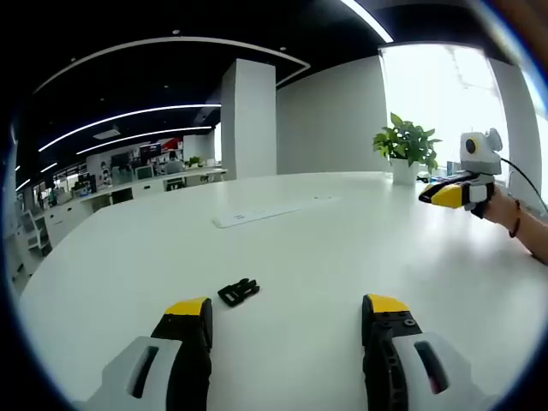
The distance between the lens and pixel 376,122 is 1.939 m.
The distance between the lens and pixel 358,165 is 2.326 m.
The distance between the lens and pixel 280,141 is 3.535 m.
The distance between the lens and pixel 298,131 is 3.073 m.
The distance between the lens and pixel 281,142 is 3.501 m.
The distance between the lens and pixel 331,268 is 0.164 m.
